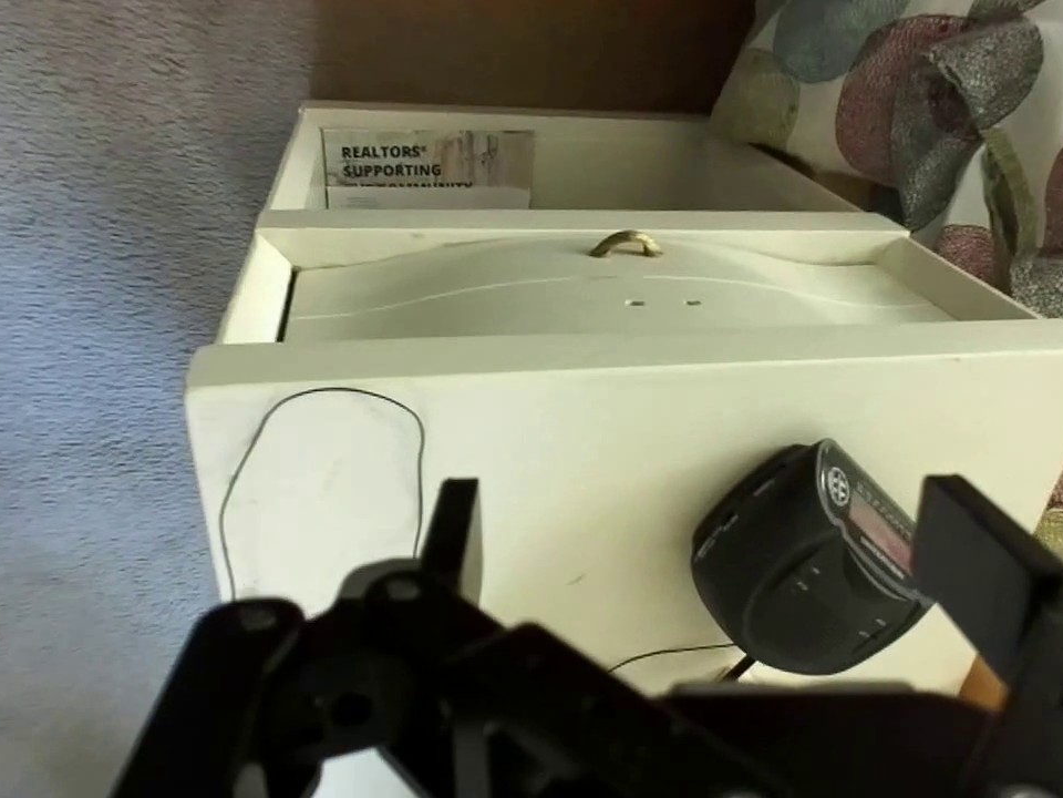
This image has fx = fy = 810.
What's the grasp width for the clock near (x=802, y=571)? Answer in cm. Return JSON.
Answer: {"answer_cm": 11.1}
Could you figure out which of the table near (x=556, y=467) and the drawer near (x=503, y=295) is farther away? Return JSON.
Answer: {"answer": "drawer"}
Which is farther from the spot the photo was taken from, the clock near (x=802, y=571) or the flyer near (x=425, y=161)? Return JSON.
Answer: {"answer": "flyer"}
